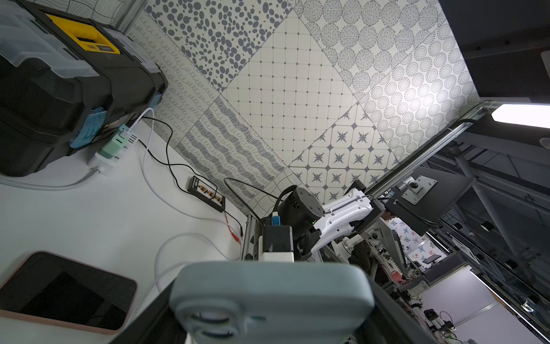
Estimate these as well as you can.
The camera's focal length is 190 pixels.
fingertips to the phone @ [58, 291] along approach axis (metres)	0.099
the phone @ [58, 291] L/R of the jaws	left
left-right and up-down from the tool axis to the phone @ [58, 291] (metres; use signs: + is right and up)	[-0.289, -0.170]
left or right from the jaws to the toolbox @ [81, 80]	left
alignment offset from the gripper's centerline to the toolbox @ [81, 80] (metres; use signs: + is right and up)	[-0.296, 0.066]
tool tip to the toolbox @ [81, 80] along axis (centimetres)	26.2
